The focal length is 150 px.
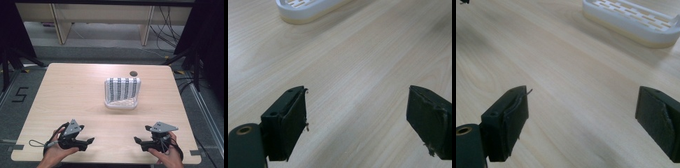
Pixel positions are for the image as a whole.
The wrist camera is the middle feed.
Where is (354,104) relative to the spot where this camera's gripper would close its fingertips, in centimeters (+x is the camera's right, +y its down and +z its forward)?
(0.2, 1.5, 5.1)

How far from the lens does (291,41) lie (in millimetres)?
220

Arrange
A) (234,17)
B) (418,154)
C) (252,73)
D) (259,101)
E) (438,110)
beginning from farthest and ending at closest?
(234,17) > (252,73) > (259,101) > (418,154) > (438,110)

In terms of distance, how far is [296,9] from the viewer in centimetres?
22.5

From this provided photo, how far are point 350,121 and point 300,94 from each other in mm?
79

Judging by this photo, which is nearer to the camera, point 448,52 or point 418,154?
point 418,154

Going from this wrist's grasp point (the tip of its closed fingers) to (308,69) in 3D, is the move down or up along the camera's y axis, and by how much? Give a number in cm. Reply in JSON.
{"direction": "up", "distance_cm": 2.5}

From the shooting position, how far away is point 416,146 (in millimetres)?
143

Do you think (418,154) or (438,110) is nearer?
(438,110)

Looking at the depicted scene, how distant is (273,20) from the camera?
248 mm

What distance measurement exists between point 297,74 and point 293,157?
0.09 meters

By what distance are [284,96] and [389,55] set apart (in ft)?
0.54

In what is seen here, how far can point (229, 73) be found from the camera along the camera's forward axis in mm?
185

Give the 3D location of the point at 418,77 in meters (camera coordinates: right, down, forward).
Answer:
(0.099, -0.008, 0.189)

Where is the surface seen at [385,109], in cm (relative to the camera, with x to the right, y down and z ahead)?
(4.9, 2.8, 16.2)

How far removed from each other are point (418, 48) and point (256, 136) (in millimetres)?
228

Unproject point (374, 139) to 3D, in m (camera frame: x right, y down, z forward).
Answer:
(0.034, 0.054, 0.146)

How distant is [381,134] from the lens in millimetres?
148

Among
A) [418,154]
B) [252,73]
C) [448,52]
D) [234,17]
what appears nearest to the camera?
[418,154]

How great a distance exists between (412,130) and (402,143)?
0.02 m

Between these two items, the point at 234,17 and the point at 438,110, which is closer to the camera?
the point at 438,110

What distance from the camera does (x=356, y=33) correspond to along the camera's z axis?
234mm

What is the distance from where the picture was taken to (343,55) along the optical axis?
20.7cm

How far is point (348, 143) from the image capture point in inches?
5.62

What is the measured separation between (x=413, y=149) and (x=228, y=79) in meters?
0.21

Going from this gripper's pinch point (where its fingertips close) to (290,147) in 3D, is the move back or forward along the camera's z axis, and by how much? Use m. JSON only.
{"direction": "back", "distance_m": 0.037}

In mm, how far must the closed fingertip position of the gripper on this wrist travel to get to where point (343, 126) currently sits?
53
